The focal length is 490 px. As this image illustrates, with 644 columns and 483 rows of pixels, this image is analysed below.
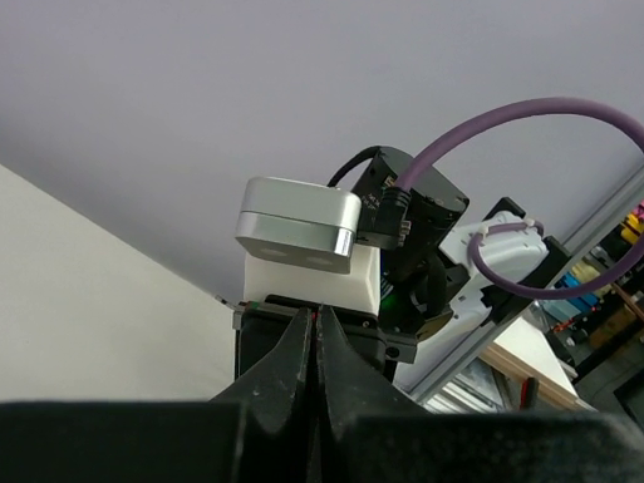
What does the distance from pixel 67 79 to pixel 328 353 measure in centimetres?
74.3

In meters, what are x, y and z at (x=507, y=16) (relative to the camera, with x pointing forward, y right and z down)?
(0.620, 0.232, -0.281)

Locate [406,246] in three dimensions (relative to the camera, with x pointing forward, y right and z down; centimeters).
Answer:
(25.8, 4.4, 0.3)

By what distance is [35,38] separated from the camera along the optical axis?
684mm

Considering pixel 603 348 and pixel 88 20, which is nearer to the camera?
pixel 88 20

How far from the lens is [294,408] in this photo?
80 mm

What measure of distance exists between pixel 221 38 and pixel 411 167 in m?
0.549

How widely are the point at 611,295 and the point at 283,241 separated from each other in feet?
15.504

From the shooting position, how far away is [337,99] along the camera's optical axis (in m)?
0.679

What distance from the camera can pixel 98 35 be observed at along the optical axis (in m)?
0.674

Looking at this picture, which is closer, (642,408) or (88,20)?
(88,20)

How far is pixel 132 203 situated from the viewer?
2.522ft

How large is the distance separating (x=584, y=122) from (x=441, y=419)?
735 mm

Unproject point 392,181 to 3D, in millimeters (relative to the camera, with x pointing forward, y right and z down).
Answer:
(241, 34, -29)

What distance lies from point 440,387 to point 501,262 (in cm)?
46.4

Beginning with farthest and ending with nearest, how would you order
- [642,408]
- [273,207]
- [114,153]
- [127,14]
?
[642,408]
[114,153]
[127,14]
[273,207]

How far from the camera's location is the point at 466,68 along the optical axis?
64.9 cm

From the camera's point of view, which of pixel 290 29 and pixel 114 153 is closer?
pixel 290 29

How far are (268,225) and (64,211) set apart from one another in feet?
2.068

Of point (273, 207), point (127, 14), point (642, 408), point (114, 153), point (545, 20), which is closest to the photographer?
point (273, 207)

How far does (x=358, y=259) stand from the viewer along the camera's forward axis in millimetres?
197

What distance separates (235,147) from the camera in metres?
0.719

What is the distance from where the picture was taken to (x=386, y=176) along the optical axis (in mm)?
245
